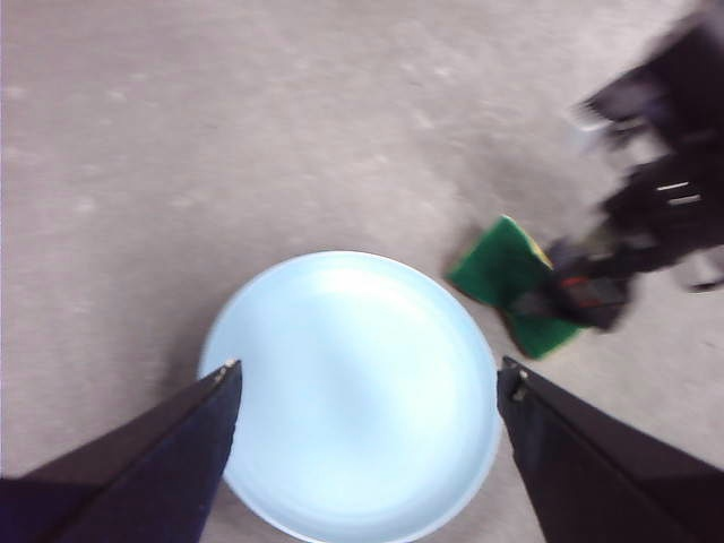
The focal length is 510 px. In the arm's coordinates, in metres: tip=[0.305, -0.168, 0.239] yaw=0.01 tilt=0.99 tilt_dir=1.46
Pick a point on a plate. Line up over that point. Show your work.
Plate: pixel (352, 390)
Spot straight below the gripper: (310, 525)
Error right in the image ≈ 0.025 m
Error up in the image ≈ 0.089 m
Image right, in the arm's axes = (cos(yaw), sin(yaw)) = (cos(0.01), sin(0.01)) = (1.000, 0.010)
Image up, in the arm's axes = (-sin(yaw), cos(yaw)) = (-0.010, 1.000)
Move = error right * image right + error up * image up = 0.025 * (1.000, 0.010) + 0.089 * (-0.010, 1.000) = (0.024, 0.089) m
Goal = tip + move = (0.305, -0.168) + (0.024, 0.089) = (0.329, -0.079) m
Length of the move = sqrt(0.024^2 + 0.089^2) = 0.092 m
Lined up to begin with (within 0.02 m)? 0.092 >= 0.02, so no
